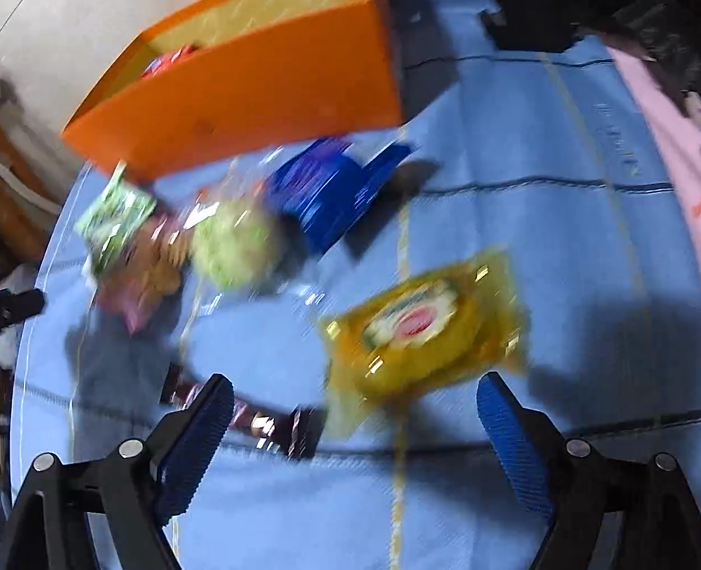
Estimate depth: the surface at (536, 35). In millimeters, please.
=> 248 mm
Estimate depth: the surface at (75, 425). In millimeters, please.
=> 236 mm
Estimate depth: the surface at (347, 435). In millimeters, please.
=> 180 mm
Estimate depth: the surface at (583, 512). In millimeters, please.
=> 46 mm
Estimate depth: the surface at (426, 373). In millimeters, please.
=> 153 mm
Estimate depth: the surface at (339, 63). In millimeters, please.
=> 203 mm
